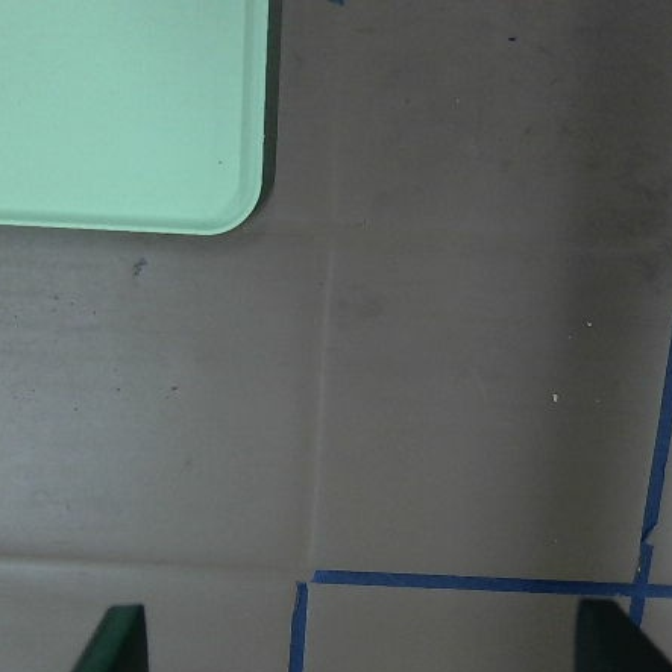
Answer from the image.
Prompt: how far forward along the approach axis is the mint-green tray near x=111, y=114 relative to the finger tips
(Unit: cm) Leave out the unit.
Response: 28.9

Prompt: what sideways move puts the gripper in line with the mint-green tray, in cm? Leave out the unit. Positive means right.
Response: -13.3

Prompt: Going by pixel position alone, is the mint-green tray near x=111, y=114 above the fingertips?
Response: yes

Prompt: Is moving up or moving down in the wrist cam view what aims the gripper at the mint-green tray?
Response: up

